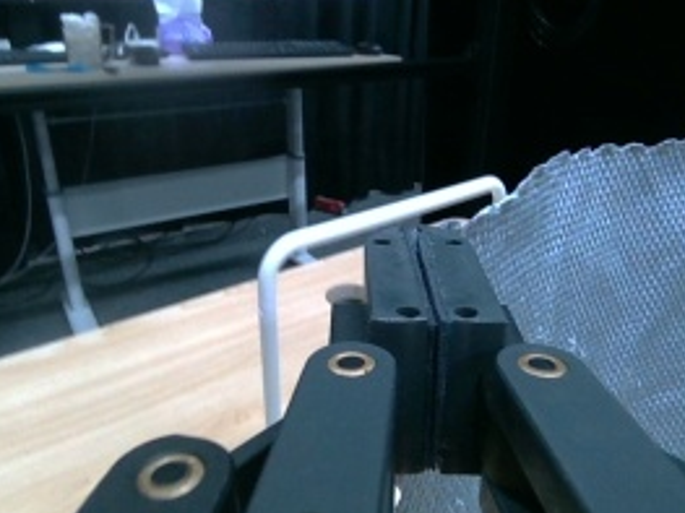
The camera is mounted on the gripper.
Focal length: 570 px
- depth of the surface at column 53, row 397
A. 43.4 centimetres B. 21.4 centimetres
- A. 43.4 centimetres
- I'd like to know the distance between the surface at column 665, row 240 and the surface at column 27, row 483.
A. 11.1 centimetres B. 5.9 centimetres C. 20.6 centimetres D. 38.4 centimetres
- D. 38.4 centimetres
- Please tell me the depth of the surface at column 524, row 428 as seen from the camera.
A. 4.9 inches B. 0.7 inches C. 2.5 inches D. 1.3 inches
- C. 2.5 inches
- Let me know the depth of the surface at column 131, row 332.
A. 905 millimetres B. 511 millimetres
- B. 511 millimetres
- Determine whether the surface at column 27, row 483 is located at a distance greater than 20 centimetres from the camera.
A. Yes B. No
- A. Yes
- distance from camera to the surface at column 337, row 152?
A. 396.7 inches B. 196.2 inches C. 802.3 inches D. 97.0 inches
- D. 97.0 inches
